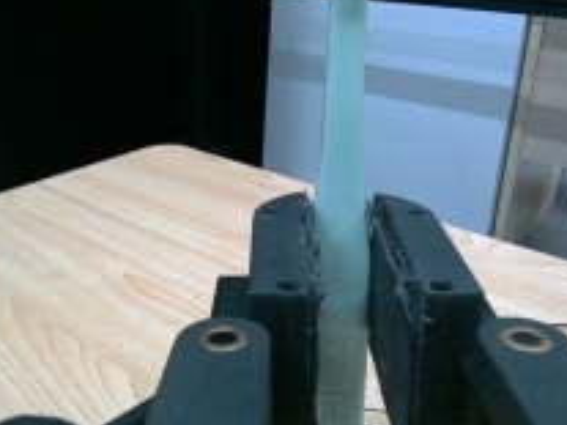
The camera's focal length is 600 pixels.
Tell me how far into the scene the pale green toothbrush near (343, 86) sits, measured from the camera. The camera is 0.101 m from the pale green toothbrush near (343, 86).
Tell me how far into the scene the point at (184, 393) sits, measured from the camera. The camera is 0.063 m from the point at (184, 393).
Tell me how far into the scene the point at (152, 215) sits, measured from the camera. The camera is 0.411 m from the point at (152, 215).
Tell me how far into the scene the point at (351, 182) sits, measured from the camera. The camera is 0.103 m from the point at (351, 182).
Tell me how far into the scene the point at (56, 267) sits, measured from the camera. The camera is 0.343 m from the point at (56, 267).
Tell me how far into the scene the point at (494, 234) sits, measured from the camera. The camera is 1.449 m from the point at (494, 234).
